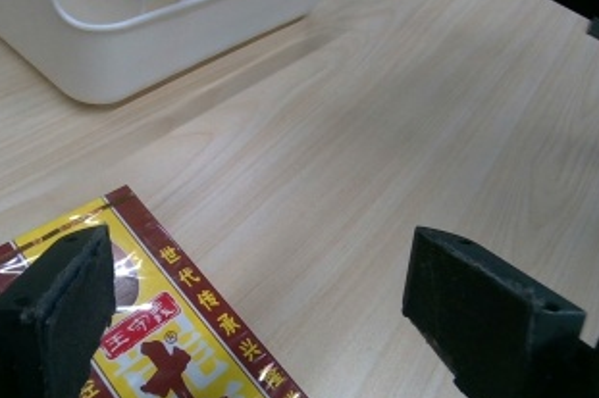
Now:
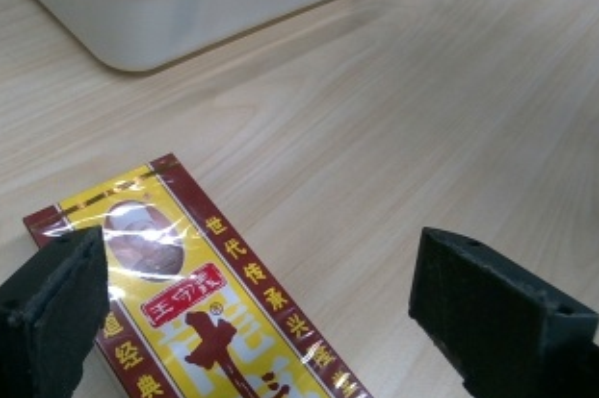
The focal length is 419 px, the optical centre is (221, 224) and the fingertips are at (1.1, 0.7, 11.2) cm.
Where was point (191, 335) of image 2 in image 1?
[147, 365]
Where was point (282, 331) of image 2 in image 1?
[235, 356]
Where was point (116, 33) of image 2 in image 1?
[83, 67]
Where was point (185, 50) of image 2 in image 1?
[150, 82]
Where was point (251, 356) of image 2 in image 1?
[205, 382]
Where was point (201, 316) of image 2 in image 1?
[156, 345]
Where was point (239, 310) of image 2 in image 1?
[193, 337]
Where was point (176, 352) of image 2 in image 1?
[132, 383]
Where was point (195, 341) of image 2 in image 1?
[150, 370]
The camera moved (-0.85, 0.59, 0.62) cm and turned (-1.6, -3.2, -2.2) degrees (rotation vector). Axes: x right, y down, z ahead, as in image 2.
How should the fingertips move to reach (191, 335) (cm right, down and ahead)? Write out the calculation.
Same point in image 1: (147, 365)
Lens distortion: small
With the camera's turn undone = (147, 365) rotated by (1.6, 3.2, 2.2) degrees = (166, 349)
Parallax in x = 166 - 191 = -25 px
Pixels from centre = 166 - 221 = -55 px
Depth = (focal length * move right - pixels from centre * move ahead) / parallax = (419 * (-0.85) - (-55) * 0.62) / (-25) = (-356.15 - (-34.1)) / (-25) = -322.05 / (-25) = 12.9 cm
Right of the camera = (x - centre x) * depth / focal length = (191 - 221) * 12.9 / 419 = -0.9 cm
Down from the camera = (y - centre y) * depth / focal length = (335 - 224) * 12.9 / 419 = 3.4 cm
Offset = (right, down, depth) - fingertips = (-0.9, 3.4, 12.9) - (1.1, 0.7, 11.2) = (-2.0, 2.7, 1.7) cm
If I closed now, would that point be between the fingertips? no
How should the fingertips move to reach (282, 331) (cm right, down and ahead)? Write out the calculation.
Same point in image 1: (235, 356)
Lens distortion: small
With the camera's turn undone = (235, 356) rotated by (1.6, 3.2, 2.2) degrees = (253, 345)
Parallax in x = 253 - 282 = -29 px
Pixels from centre = 253 - 221 = 32 px
Depth = (focal length * move right - pixels from centre * move ahead) / parallax = (419 * (-0.85) - 32 * 0.62) / (-29) = (-356.15 - 19.84) / (-29) = -375.99 / (-29) = 13.0 cm
Right of the camera = (x - centre x) * depth / focal length = (282 - 221) * 13.0 / 419 = 1.9 cm
Down from the camera = (y - centre y) * depth / focal length = (331 - 224) * 13.0 / 419 = 3.3 cm
Offset = (right, down, depth) - fingertips = (1.9, 3.3, 13.0) - (1.1, 0.7, 11.2) = (0.8, 2.6, 1.8) cm
If I closed now, would that point be between the fingertips? no
